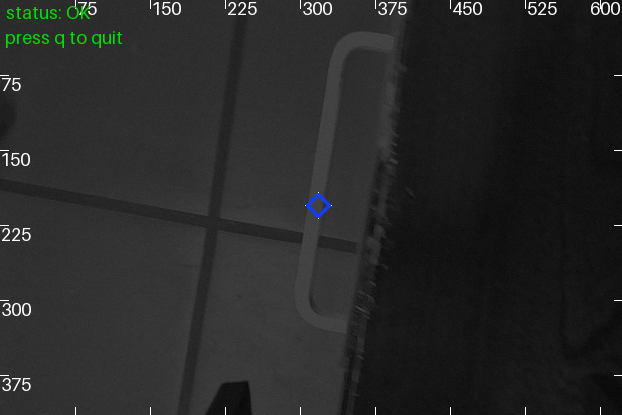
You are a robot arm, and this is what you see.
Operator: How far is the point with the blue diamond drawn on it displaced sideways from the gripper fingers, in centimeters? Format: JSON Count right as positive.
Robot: {"right_cm": -6.0}
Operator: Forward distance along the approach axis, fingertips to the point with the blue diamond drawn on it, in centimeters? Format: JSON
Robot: {"value_cm": 30.4}
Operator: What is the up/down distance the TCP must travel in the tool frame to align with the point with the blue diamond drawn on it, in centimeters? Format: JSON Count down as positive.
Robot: {"down_cm": -1.5}
